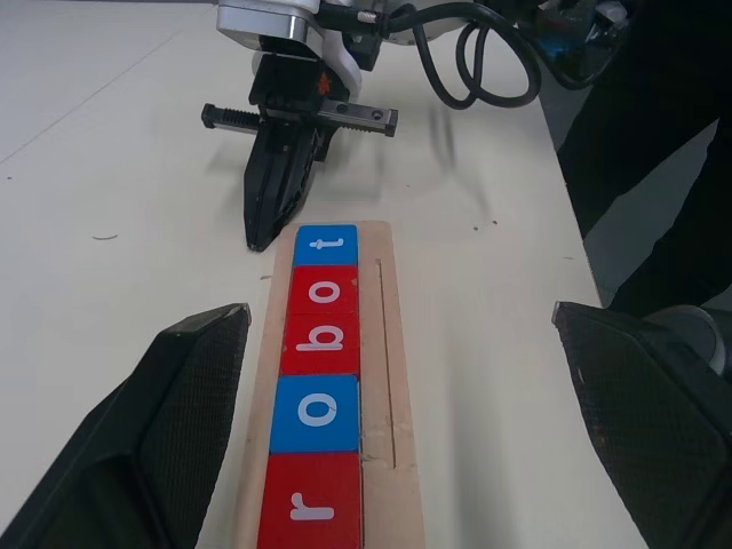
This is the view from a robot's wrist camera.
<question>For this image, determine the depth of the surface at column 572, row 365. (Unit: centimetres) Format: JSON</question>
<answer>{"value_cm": 9.6}</answer>
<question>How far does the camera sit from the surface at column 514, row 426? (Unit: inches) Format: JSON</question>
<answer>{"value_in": 7.2}</answer>
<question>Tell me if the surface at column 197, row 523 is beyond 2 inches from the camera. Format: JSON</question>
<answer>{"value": true}</answer>
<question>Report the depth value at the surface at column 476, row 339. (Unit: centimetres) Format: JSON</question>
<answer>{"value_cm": 21.3}</answer>
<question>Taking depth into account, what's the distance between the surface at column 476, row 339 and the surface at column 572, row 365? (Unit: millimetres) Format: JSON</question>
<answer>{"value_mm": 117}</answer>
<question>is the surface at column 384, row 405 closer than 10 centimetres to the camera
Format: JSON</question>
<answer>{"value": false}</answer>
